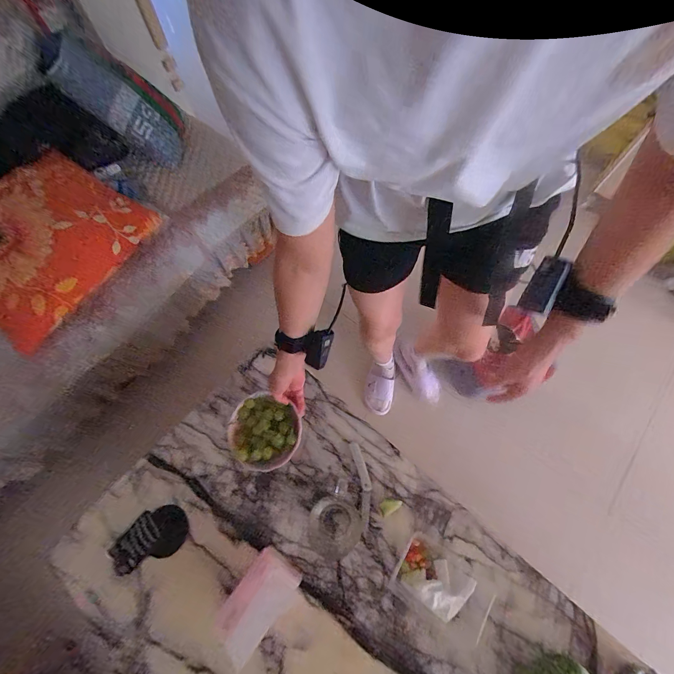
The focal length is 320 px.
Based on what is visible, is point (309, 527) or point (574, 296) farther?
point (309, 527)

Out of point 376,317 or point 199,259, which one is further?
point 199,259

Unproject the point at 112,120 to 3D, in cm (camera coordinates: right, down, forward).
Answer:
(-76.2, -73.4, 109.3)

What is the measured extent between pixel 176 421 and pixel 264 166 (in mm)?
1387

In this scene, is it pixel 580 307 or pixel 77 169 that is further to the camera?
pixel 77 169

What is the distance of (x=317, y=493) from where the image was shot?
2.283 ft

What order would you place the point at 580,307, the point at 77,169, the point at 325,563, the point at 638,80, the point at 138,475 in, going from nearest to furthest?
the point at 638,80 → the point at 580,307 → the point at 325,563 → the point at 138,475 → the point at 77,169

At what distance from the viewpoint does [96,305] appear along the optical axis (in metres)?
0.96

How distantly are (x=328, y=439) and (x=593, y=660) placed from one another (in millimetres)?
619

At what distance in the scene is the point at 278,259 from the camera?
456mm

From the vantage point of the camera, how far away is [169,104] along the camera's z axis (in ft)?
4.11

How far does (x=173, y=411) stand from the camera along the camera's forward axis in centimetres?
137.6

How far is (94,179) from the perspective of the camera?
1.20 meters

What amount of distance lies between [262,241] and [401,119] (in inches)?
47.80

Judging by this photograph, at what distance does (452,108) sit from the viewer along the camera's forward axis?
228 mm

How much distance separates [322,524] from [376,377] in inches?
24.41

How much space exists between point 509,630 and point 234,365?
49.24 inches

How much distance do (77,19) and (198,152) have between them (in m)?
0.56

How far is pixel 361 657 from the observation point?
61.0cm

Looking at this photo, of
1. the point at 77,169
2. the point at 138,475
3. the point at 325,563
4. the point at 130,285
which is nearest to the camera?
the point at 325,563

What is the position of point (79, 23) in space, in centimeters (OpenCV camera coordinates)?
(-92.3, -112.6, 115.6)

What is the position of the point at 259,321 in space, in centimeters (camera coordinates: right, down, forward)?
(-36.3, -7.3, 150.7)

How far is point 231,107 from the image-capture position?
240 millimetres
